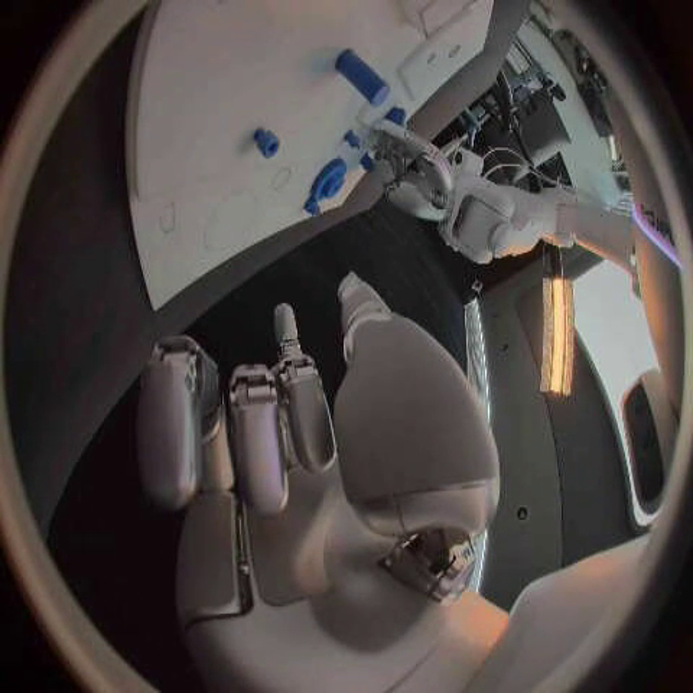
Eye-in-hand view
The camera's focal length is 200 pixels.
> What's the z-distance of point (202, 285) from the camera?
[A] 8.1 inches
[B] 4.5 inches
A
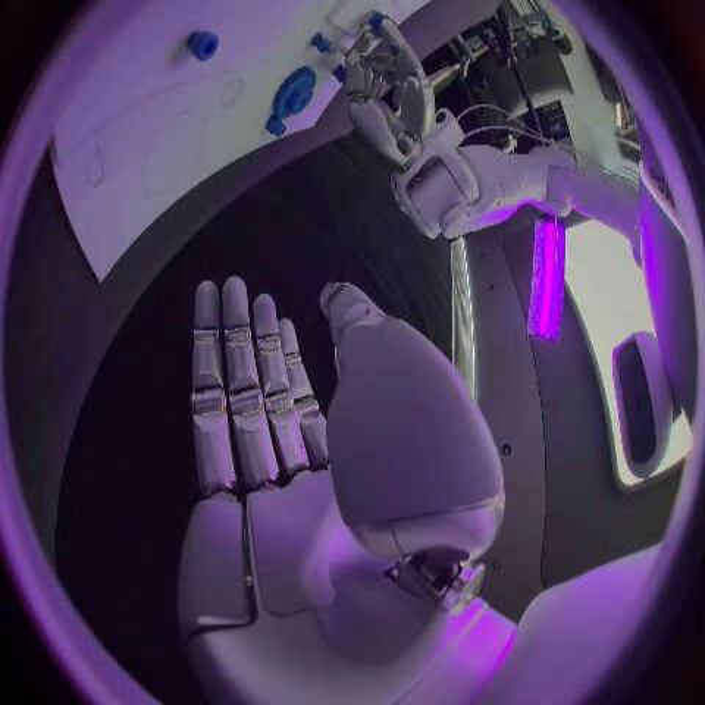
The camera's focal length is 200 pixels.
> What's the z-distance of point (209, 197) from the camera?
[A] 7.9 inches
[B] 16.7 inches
A
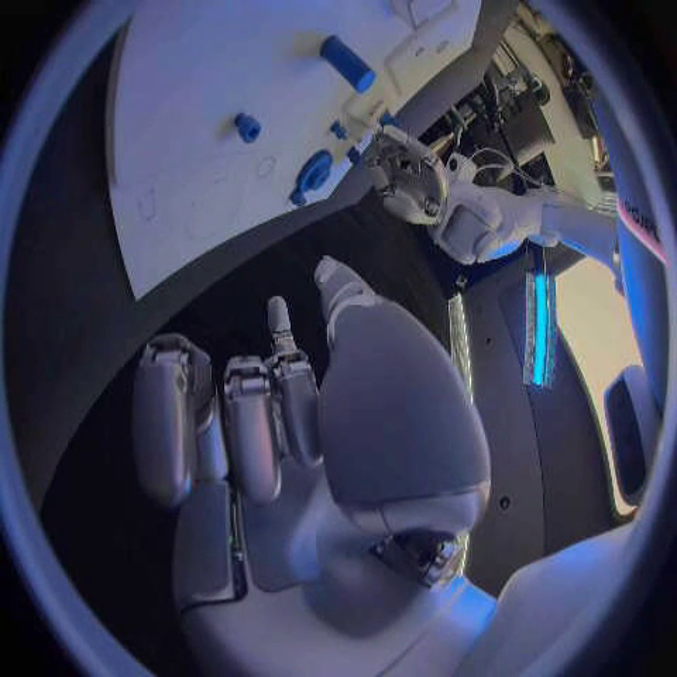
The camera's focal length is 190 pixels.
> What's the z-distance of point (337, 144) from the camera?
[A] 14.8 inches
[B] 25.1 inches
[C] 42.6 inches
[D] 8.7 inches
D
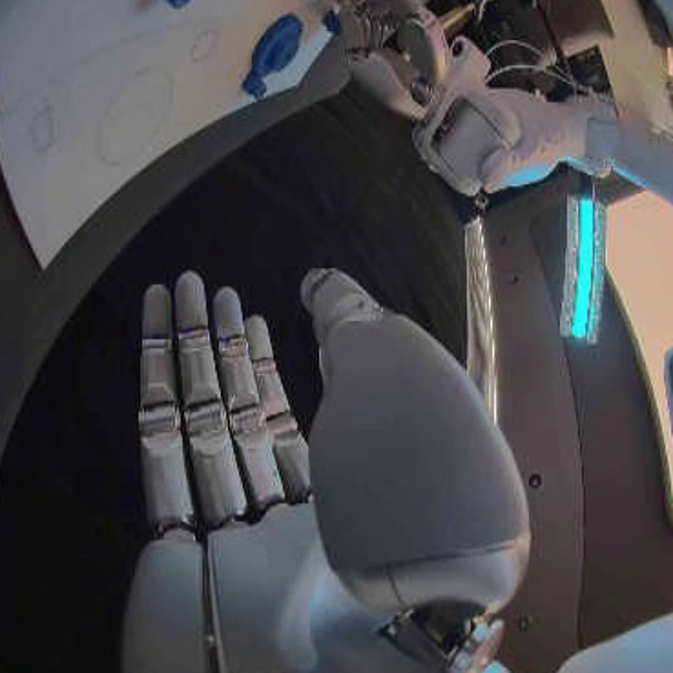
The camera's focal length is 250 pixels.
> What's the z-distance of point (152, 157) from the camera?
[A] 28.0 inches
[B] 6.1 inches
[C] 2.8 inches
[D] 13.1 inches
B
